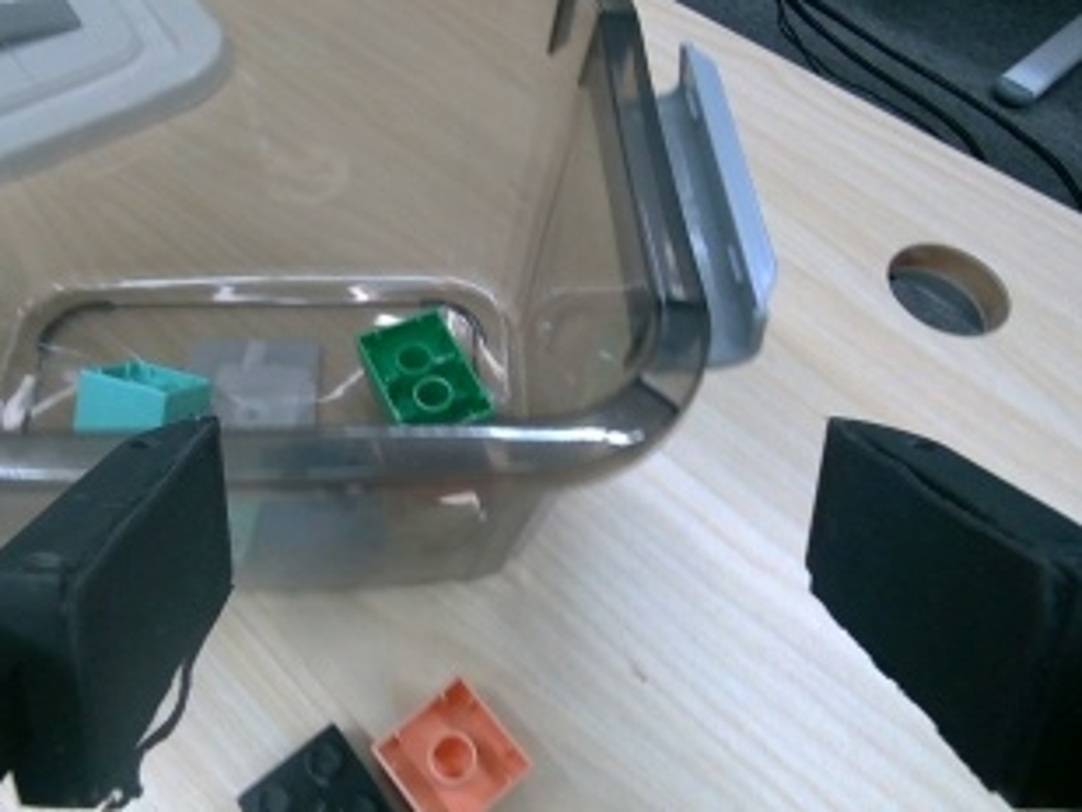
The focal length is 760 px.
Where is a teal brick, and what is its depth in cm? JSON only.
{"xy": [141, 397], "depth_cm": 24.6}
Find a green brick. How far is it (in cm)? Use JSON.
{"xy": [421, 365], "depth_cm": 27.9}
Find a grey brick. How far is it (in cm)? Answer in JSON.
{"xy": [257, 372], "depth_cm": 28.8}
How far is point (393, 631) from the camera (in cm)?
24.4
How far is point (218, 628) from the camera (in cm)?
24.3
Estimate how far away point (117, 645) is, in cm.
6.9
